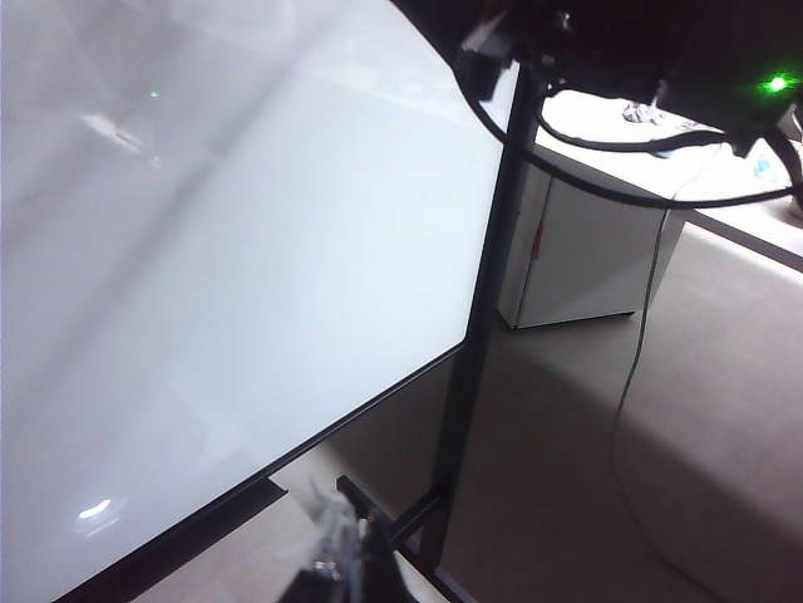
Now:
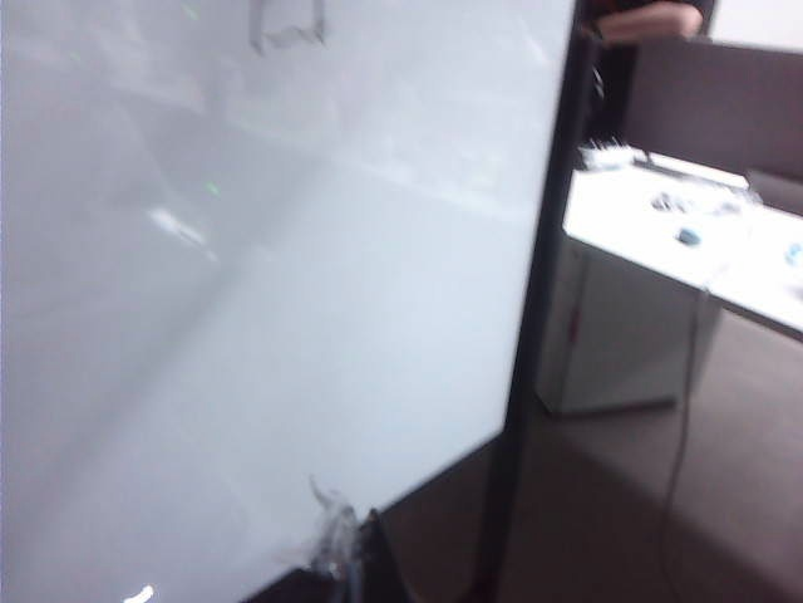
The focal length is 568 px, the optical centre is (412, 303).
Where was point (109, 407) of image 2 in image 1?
[41, 316]
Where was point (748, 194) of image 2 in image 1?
hidden
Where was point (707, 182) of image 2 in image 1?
hidden
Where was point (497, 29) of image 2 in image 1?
out of view
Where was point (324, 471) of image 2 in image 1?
[284, 383]
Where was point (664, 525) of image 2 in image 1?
[614, 429]
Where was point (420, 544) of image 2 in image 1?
[383, 449]
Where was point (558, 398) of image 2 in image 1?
[520, 311]
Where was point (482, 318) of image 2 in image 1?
[448, 227]
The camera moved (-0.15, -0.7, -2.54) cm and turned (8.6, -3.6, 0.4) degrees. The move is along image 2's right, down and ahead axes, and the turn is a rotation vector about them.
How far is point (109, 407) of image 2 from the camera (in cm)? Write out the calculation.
Match in image 1: (41, 316)
Lens distortion: small
With the camera's turn undone = (41, 316) rotated by (-8.6, 3.6, -0.4) degrees = (85, 403)
Shift in x = 85 - 109 = -24 px
Pixels from centre = 85 - 412 = -327 px
Depth = (focal length * move right - pixels from centre * move ahead) / shift = (568 * (-0.15) - (-327) * (-2.54)) / (-24) = (-85.2 - 830.58) / (-24) = -915.78 / (-24) = 38.2 cm
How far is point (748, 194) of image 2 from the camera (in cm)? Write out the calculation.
Match in image 1: hidden, so can't triangulate
Estimated depth ~ 146.3 cm
